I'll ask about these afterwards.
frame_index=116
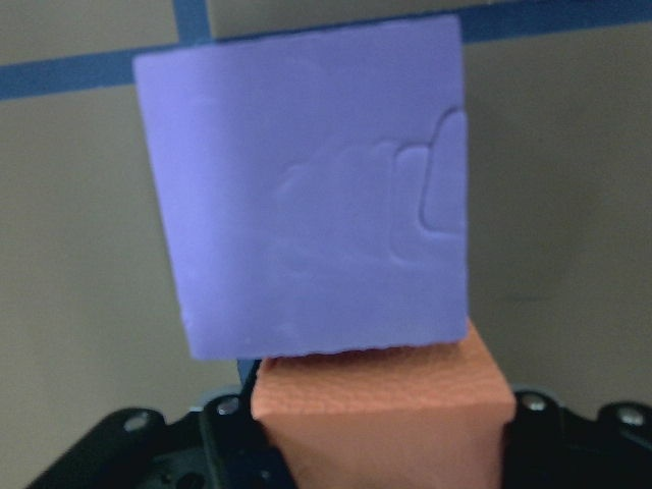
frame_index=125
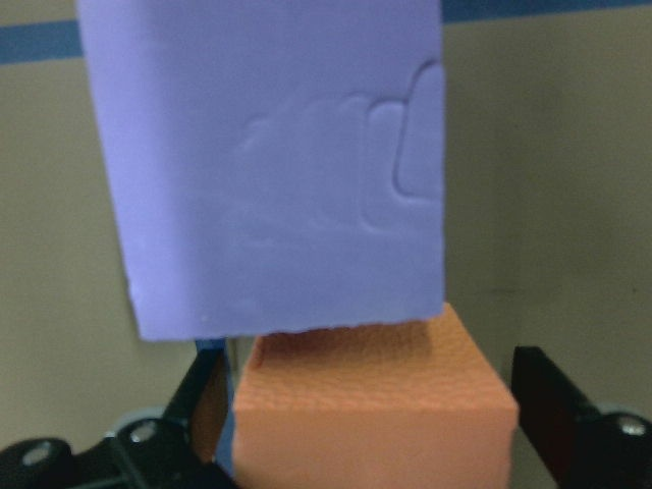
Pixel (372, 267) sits 8.6 cm from the camera.
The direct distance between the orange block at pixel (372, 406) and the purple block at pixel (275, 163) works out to 5.2 cm.
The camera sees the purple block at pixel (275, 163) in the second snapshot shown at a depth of 8.2 cm.
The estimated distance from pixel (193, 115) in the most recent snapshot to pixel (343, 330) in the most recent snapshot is 6.9 cm.
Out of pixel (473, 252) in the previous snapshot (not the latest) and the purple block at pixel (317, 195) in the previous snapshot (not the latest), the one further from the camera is pixel (473, 252) in the previous snapshot (not the latest).
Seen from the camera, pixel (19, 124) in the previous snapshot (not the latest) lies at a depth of 14.9 cm.
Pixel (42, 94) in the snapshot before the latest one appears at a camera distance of 14.6 cm.
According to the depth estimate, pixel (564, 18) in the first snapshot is 13.5 cm from the camera.
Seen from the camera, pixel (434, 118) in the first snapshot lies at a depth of 8.6 cm.
